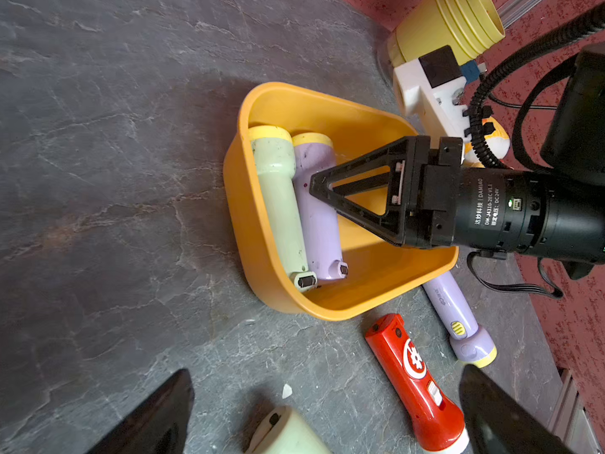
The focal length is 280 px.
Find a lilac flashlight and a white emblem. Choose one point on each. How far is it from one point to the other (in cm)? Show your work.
Lilac flashlight: pixel (317, 220), depth ≈ 22.7 cm
White emblem: pixel (414, 372), depth ≈ 25.1 cm
Gap in the image plane ≈ 15.3 cm
Depth gap = 25.1 - 22.7 = 2.4 cm
Straight-line distance = sqrt(gap in the image plane^2 + depth gap^2) = sqrt(15.3^2 + 2.4^2) = 15.5 cm
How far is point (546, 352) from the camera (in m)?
0.559
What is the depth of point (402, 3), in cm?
54.2
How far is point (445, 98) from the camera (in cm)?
21.5
